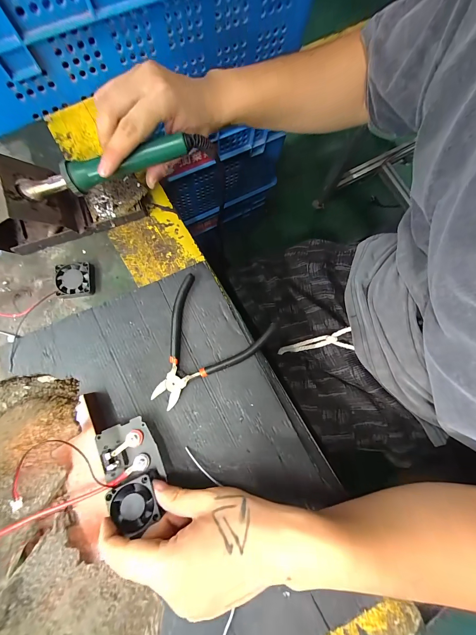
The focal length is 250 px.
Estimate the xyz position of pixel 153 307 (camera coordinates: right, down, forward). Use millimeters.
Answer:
(-103, -13, 308)

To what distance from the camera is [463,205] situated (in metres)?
0.213

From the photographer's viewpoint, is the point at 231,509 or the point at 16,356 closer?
the point at 231,509

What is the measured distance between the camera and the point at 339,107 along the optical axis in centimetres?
33.0

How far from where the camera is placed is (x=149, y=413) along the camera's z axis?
285mm

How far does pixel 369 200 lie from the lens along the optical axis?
1197 millimetres

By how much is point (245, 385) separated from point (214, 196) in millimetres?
636

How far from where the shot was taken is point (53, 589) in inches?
8.15

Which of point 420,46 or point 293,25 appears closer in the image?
point 420,46

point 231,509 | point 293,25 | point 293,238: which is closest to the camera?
point 231,509

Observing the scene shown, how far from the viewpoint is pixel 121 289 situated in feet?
1.028

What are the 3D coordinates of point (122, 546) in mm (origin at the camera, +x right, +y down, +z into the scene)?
(-88, 174, 192)

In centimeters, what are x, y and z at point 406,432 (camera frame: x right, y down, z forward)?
(23.8, 16.3, 35.7)

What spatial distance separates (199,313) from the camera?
0.307 metres

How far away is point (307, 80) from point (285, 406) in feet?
1.266

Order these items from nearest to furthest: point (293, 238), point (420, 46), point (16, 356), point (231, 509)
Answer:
1. point (231, 509)
2. point (420, 46)
3. point (16, 356)
4. point (293, 238)

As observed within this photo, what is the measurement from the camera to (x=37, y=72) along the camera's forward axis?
317 millimetres

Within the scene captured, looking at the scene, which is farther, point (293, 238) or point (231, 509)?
point (293, 238)

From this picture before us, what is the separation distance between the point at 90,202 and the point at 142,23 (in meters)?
0.245

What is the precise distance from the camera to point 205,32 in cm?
37.4

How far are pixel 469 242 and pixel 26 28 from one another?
0.512 m

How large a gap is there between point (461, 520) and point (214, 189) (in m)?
0.780

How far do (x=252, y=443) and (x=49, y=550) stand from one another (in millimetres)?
205
